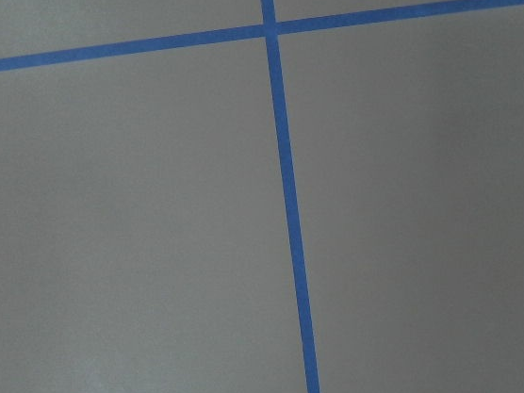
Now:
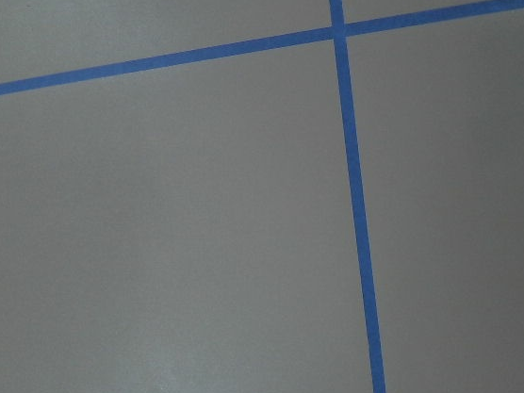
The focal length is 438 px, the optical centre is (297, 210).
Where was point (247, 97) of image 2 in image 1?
[177, 93]
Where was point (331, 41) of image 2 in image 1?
[262, 39]
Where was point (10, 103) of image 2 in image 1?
out of view
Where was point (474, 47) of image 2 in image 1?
[401, 50]
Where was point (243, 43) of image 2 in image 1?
[172, 38]
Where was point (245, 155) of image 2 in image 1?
[175, 153]
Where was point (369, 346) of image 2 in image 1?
[303, 344]
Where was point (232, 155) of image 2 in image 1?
[161, 152]
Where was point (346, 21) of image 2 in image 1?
[277, 19]
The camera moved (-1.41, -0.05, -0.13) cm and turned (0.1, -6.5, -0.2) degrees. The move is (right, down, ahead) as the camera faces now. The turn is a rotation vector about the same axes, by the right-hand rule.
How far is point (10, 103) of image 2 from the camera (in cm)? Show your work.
Match in image 1: out of view, so can't triangulate
Estimated depth ≈ 39.0 cm
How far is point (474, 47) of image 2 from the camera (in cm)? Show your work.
Match in image 1: (401, 50)
Lens distortion: small
Corrected for the turn = (401, 50) rotated by (-0.1, 6.5, 0.2) degrees = (456, 46)
Parallax in x = 456 - 474 = -18 px
Pixels from centre = 456 - 297 = 159 px
Depth = (focal length · move right - pixels from centre · move ahead) / parallax = (438 · (-1.41) - 159 · (-0.13)) / (-18) = (-617.58 - (-20.67)) / (-18) = -596.91 / (-18) = 33.2 cm
